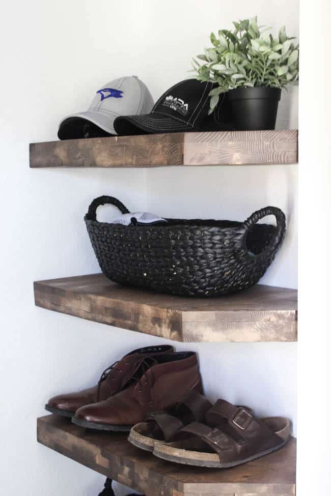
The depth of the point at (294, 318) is 63.8 inches.
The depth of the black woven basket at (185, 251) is 65.8 inches.
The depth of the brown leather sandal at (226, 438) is 66.7 inches.
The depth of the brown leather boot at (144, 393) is 75.6 inches.
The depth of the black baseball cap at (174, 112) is 67.4 inches.
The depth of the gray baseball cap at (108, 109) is 73.4 inches.
